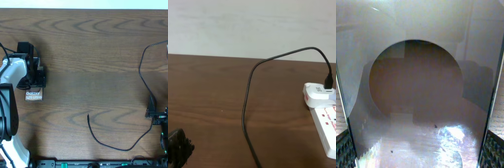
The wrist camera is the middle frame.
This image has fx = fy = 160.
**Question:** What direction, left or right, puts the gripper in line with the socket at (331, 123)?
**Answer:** Should be right.

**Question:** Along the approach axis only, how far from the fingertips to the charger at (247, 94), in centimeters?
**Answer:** The charger at (247, 94) is 24.9cm ahead.

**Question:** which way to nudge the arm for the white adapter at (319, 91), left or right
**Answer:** Looks like right.

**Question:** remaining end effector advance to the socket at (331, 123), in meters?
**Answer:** 0.170m along the approach axis.

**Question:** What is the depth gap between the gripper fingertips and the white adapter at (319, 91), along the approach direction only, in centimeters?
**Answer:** About 22.5cm along the axis.

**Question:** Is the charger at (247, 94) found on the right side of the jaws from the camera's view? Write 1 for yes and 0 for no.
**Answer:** 0

